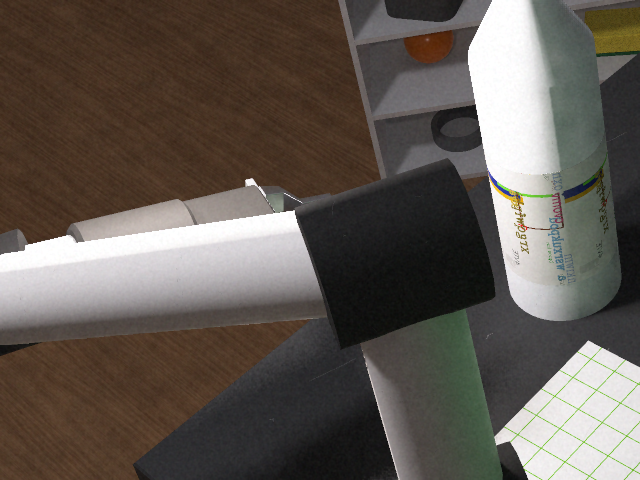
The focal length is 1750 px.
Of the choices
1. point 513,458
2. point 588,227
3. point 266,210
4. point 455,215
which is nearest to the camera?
point 455,215

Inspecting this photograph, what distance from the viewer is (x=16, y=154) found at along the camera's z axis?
10.281 ft

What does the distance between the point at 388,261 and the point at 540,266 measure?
47.5cm

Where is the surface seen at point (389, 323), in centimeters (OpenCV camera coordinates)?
(3.4, 4.1, 86.5)

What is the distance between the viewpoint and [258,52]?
3203 millimetres

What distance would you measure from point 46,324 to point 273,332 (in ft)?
5.41

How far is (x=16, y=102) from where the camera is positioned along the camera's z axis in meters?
3.24

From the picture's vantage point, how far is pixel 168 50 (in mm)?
3262

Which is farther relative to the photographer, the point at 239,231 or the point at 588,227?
the point at 588,227

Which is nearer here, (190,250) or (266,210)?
(190,250)

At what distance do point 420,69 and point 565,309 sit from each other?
1521mm

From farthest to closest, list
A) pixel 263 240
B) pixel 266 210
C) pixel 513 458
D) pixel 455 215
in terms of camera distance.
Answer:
pixel 266 210 → pixel 513 458 → pixel 263 240 → pixel 455 215

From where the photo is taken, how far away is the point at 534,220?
4.169 ft

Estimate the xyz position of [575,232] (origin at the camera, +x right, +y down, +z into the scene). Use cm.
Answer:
(18.6, -0.5, 127.8)

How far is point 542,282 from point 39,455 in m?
1.45

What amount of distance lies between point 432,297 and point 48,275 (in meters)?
0.28

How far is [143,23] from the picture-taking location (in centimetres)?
333.9

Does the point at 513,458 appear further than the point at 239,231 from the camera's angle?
Yes

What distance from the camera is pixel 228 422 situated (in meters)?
1.34

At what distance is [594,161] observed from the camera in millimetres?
1247

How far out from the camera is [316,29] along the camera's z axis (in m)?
3.22

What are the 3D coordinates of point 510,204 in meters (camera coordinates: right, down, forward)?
(0.138, -0.026, 1.273)

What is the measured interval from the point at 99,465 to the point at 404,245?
70.79 inches
